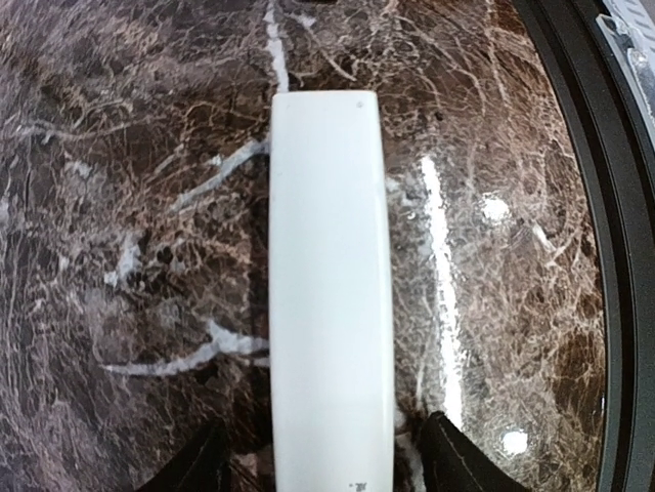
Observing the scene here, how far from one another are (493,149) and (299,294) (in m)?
0.086

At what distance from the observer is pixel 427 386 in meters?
0.097

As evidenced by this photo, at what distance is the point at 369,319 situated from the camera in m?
0.077

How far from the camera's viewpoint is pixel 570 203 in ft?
0.348

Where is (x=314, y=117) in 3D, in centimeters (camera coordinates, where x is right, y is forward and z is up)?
(-0.1, 8.6, 3.3)

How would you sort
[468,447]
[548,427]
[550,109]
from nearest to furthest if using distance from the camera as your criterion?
[468,447]
[548,427]
[550,109]

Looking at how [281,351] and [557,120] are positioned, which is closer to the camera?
[281,351]

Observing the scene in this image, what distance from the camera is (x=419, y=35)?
120 mm

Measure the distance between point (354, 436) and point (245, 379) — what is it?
0.135 ft

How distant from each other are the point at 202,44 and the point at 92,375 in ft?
0.439

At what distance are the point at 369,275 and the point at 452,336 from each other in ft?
0.137

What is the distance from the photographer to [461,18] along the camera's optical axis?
0.122m

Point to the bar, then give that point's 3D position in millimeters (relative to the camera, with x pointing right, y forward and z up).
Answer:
(330, 451), at (3, 72, -47)

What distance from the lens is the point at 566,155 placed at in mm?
109

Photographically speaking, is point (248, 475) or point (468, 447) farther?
point (248, 475)

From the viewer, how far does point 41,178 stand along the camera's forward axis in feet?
0.376

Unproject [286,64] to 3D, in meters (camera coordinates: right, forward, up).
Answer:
(-0.012, 0.119, 0.068)

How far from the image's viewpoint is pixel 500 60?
117 millimetres
